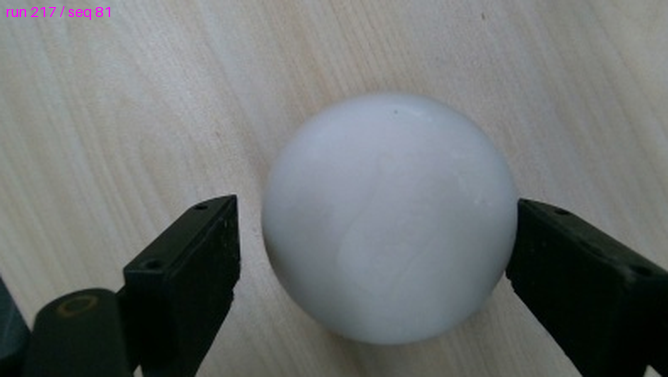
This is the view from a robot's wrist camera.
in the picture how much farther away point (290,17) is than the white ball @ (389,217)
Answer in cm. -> About 3.0 cm.
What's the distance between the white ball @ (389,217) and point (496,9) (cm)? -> About 7.9 cm.
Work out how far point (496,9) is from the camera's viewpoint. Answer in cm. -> About 11.6 cm.
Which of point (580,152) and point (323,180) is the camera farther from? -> Point (580,152).
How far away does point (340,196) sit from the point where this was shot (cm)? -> About 9.1 cm.
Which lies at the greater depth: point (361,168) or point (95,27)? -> Point (95,27).
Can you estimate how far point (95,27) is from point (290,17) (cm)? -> About 6.5 cm.
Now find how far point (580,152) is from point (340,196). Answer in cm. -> About 8.7 cm.
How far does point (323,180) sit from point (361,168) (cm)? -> About 1.0 cm.
